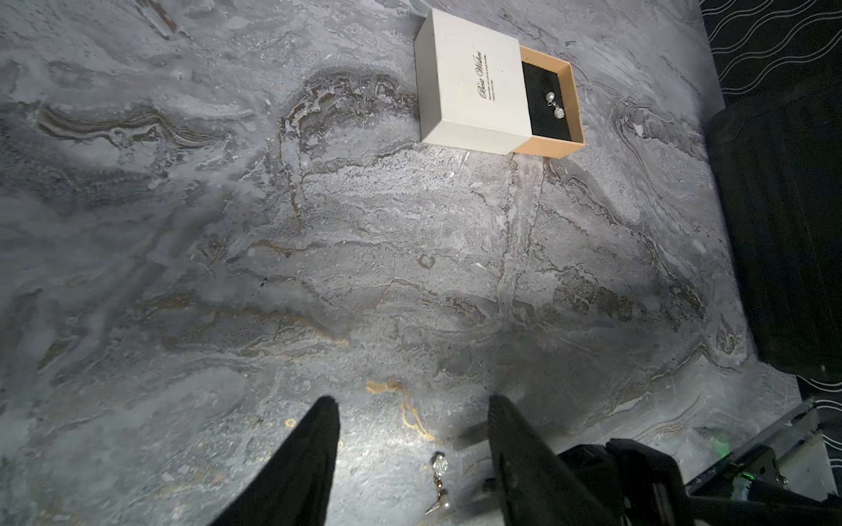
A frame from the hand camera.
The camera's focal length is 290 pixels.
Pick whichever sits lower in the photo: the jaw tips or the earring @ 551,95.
The jaw tips are lower in the photo.
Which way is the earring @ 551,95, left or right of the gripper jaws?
I'd say right.
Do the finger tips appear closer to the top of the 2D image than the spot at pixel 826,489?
Yes.
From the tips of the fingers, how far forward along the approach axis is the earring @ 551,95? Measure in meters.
0.265 m or so.
